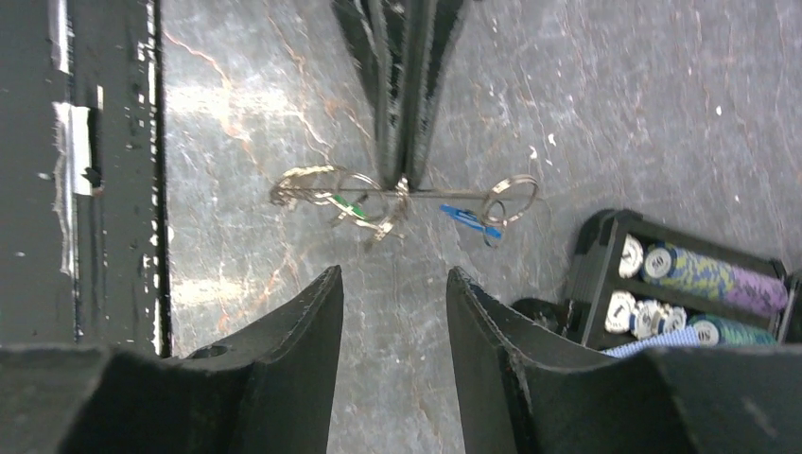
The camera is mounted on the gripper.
Horizontal direction for moving the blue tag to the black case at x=594, y=279? (left/right) Answer: Right
Can you tell me whether moving the gripper 11 centimeters forward would leave its fingertips short of the blue tag? Yes or no? Answer: Yes
